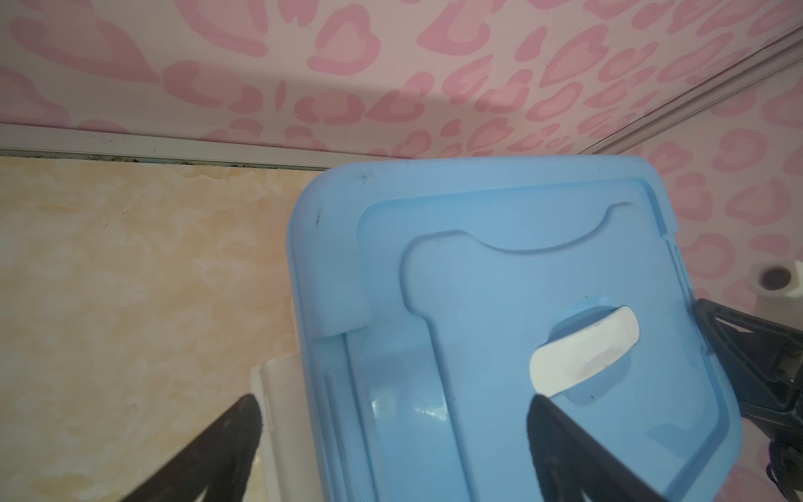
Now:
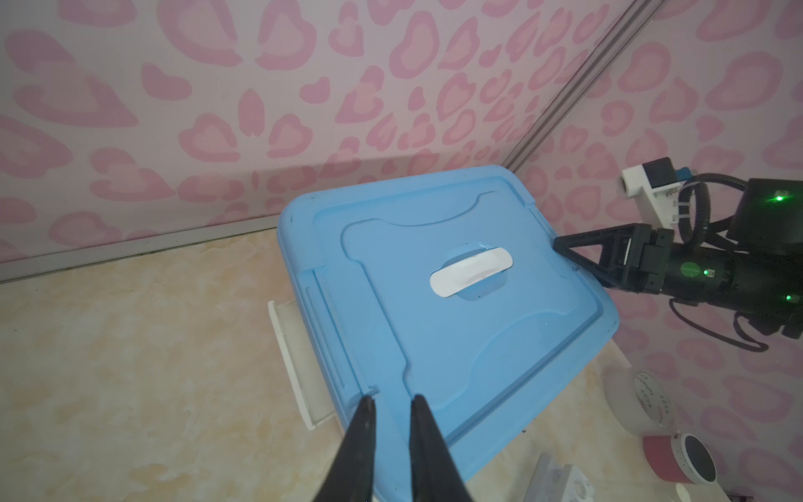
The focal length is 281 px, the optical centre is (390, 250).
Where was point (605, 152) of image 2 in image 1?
[703, 188]
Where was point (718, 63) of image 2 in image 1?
out of view
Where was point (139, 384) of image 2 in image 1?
[66, 355]
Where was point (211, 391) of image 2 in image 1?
[171, 381]
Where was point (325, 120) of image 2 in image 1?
[403, 35]
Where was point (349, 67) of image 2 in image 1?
out of view
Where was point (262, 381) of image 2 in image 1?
[242, 377]
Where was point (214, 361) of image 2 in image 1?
[182, 339]
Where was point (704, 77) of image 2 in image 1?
out of view
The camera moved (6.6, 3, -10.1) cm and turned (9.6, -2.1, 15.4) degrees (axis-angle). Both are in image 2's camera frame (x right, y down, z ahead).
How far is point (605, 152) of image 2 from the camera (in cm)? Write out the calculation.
Same point in image 1: (703, 188)
Lens distortion: small
Corrected for the turn = (703, 188) rotated by (-9.6, 2.1, -15.4) degrees = (690, 153)
Parallax in x = 690 - 605 = 85 px
Pixels from centre = 690 - 390 = 300 px
Depth = (focal length · move right - pixels from centre · move ahead) / parallax = (281 · 6.6 - 300 · (-10.1)) / 85 = (1854.6 - (-3030)) / 85 = 4884.6 / 85 = 57.5 cm
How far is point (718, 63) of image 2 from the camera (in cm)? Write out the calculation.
Same point in image 1: out of view, so can't triangulate
Estimated depth ≈ 42.6 cm
